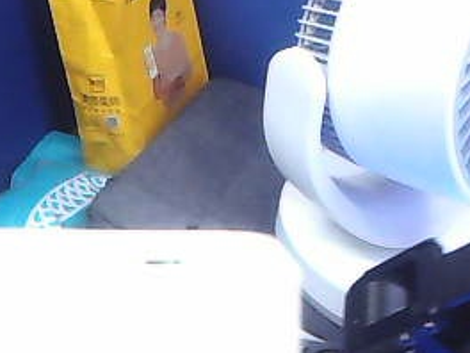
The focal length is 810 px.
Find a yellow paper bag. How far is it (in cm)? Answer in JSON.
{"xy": [123, 25], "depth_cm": 80.1}
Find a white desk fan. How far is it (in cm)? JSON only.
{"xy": [460, 82], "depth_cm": 48.3}
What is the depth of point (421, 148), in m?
0.51
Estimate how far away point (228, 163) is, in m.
0.81
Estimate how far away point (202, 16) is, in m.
0.93
